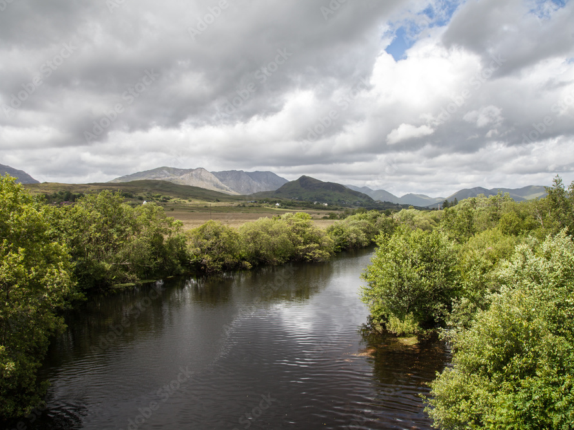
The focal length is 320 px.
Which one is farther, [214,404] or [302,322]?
[302,322]

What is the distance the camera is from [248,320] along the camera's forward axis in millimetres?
41024

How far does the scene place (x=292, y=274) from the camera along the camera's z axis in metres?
72.4

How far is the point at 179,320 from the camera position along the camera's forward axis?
4108 cm

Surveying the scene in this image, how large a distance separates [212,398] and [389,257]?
21.8 meters

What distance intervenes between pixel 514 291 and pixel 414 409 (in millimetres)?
10320

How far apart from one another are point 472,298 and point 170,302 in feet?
134

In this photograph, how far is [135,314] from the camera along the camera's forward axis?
143 ft

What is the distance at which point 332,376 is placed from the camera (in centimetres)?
2666

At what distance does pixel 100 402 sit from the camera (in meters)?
23.6

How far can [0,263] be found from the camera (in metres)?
20.6

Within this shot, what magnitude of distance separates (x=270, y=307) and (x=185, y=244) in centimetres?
3174

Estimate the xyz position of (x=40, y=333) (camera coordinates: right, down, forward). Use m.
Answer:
(-17.39, 8.40, 22.81)

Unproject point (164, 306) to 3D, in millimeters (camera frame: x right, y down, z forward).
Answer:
(-17926, 13457, 47044)

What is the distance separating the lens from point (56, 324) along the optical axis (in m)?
25.6

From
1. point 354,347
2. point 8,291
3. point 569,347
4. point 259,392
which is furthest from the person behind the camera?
point 354,347

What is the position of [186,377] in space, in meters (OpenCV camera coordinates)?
(-8.40, 13.70, 26.99)

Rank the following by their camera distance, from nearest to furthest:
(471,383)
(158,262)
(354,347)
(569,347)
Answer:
(569,347), (471,383), (354,347), (158,262)

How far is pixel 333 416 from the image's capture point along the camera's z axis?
2138 cm

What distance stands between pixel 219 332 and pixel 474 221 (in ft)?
219

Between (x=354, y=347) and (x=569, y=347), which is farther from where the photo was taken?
(x=354, y=347)

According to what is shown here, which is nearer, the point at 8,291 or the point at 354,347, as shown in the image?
the point at 8,291

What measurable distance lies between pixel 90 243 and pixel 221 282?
23.7 meters
